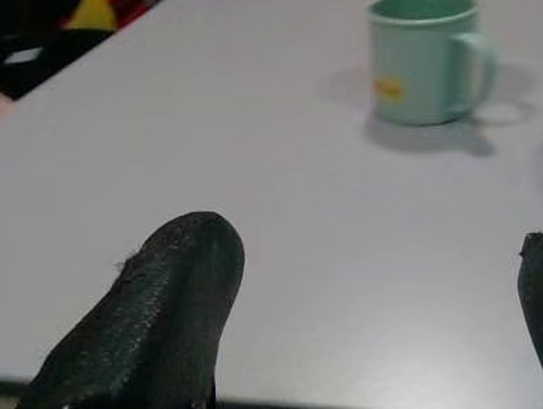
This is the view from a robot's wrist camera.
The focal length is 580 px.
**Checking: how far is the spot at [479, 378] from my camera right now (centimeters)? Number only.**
23.0

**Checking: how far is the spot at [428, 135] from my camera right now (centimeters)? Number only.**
40.0

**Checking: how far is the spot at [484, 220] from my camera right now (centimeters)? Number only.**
31.3

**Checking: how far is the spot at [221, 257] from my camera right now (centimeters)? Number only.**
9.3

